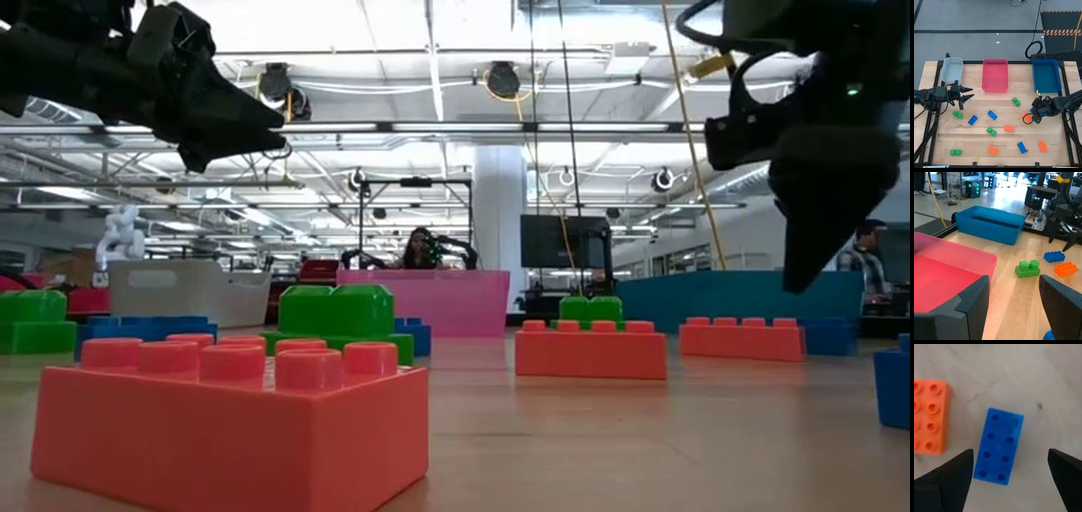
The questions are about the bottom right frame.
Between the orange block @ (x=926, y=416) and the blue block @ (x=999, y=445), the closer to the fingers is the blue block.
